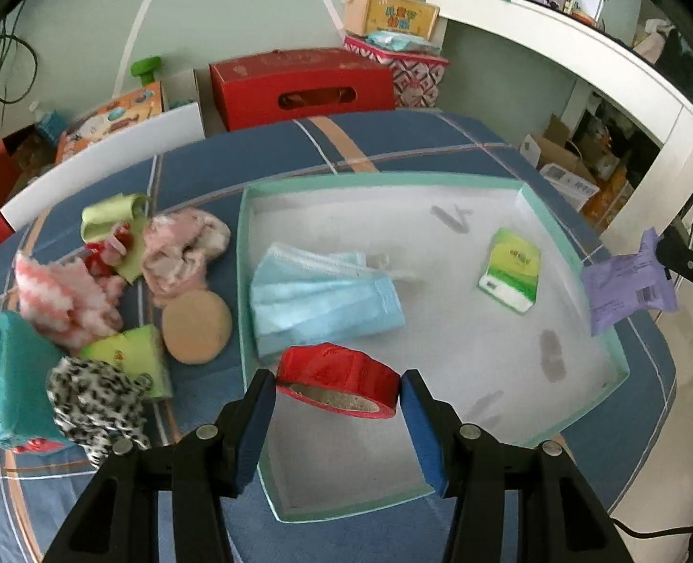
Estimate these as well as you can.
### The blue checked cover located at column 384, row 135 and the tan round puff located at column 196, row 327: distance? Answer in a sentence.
My estimate is 12.7 inches.

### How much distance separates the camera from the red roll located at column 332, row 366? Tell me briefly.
Approximately 4.1 inches.

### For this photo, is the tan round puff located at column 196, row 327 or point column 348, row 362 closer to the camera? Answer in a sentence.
It's point column 348, row 362.

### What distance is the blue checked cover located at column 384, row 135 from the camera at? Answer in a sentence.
That's 13.9 inches.

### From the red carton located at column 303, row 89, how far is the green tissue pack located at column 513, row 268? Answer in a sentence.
It's about 17.6 inches.

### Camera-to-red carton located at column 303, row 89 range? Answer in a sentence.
I'd estimate 16.9 inches.

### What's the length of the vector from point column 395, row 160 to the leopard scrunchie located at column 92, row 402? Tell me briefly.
Close to 13.5 inches.

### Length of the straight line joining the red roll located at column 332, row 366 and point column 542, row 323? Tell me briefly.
roughly 7.9 inches

